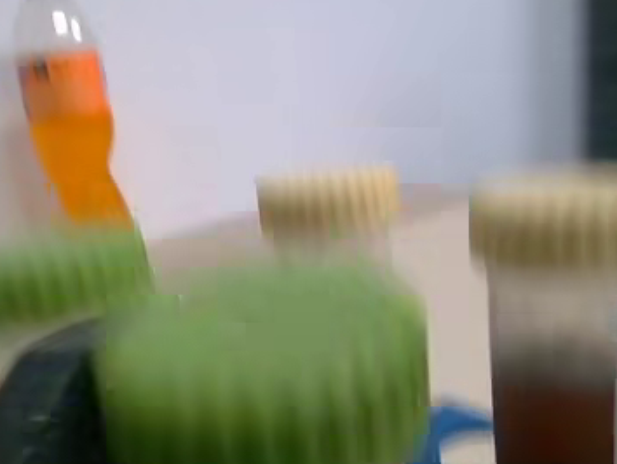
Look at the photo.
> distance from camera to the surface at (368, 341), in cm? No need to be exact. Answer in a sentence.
The range from the camera to the surface at (368, 341) is 8 cm.
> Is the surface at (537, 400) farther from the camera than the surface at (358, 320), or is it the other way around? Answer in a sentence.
Seen from the camera, of the surface at (537, 400) and the surface at (358, 320) the further one is the surface at (537, 400).
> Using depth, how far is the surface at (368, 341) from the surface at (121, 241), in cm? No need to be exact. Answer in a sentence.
The straight-line distance between the surface at (368, 341) and the surface at (121, 241) is 6 cm.
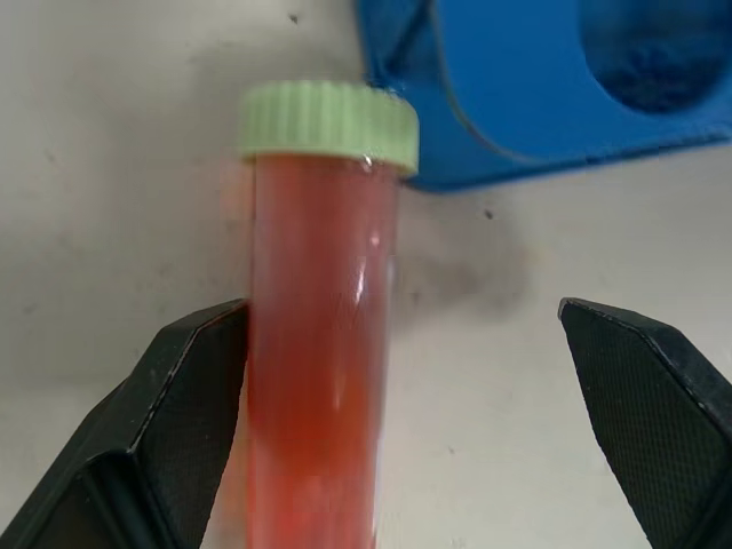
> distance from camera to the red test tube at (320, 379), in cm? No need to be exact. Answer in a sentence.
The range from the camera to the red test tube at (320, 379) is 8 cm.
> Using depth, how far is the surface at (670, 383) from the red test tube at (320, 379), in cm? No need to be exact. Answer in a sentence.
The straight-line distance between the surface at (670, 383) and the red test tube at (320, 379) is 6 cm.
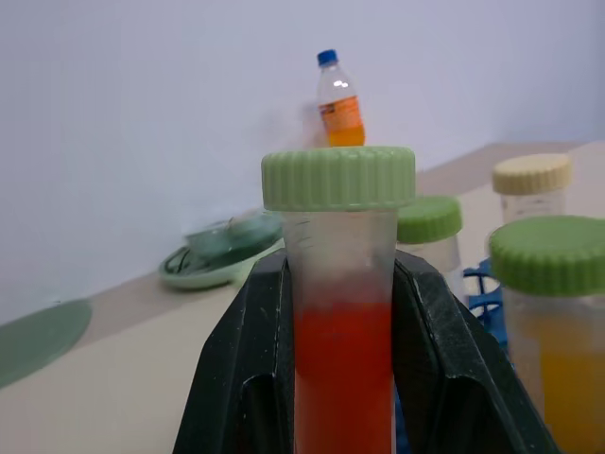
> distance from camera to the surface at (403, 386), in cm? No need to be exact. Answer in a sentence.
The range from the camera to the surface at (403, 386) is 8 cm.
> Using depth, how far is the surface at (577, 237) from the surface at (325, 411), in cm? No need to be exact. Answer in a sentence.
The straight-line distance between the surface at (577, 237) and the surface at (325, 411) is 8 cm.
